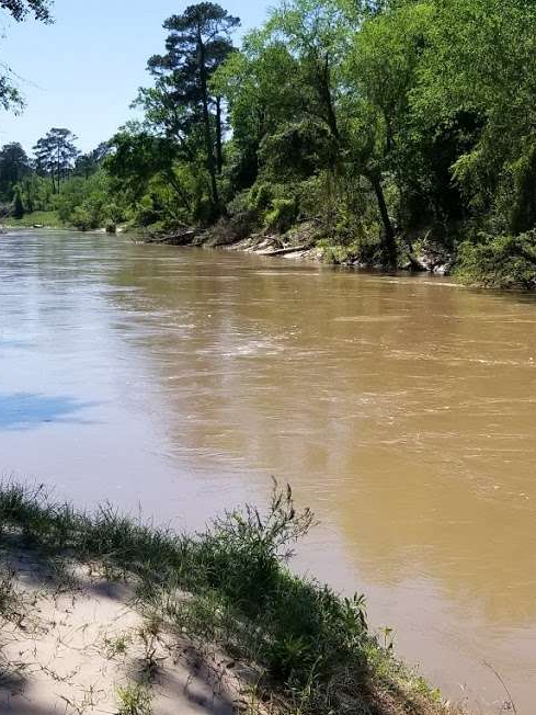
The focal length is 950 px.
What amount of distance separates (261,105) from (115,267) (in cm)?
1094

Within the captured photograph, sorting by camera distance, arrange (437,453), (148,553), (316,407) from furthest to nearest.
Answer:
(316,407), (437,453), (148,553)

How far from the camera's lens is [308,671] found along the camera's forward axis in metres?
4.68

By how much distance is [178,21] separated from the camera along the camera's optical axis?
7348 centimetres

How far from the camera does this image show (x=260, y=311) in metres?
25.8

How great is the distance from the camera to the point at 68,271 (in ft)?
140

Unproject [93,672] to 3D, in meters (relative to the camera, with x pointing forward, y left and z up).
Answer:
(4.23, 0.73, -1.34)

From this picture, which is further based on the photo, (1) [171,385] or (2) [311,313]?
(2) [311,313]

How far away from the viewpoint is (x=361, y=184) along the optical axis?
43.9 metres

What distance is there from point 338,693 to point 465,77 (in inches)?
1131

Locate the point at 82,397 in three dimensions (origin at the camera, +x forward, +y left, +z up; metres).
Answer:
(14.68, 2.77, -0.58)

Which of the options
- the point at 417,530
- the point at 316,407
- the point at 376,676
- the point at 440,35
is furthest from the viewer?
the point at 440,35

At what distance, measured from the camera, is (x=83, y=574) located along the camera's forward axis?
532 cm

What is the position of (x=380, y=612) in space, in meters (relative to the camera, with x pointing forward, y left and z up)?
(6.75, -0.80, -1.78)

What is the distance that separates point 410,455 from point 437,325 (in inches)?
470

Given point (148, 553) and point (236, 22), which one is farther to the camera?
point (236, 22)

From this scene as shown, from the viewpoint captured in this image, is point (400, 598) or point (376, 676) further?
point (400, 598)

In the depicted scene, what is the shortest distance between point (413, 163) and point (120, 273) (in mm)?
13640

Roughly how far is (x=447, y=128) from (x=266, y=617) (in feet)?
124

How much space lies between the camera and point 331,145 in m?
44.0

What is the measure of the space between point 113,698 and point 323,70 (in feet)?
140

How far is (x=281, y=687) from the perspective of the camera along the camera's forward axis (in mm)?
4520

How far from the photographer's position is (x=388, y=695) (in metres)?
4.79
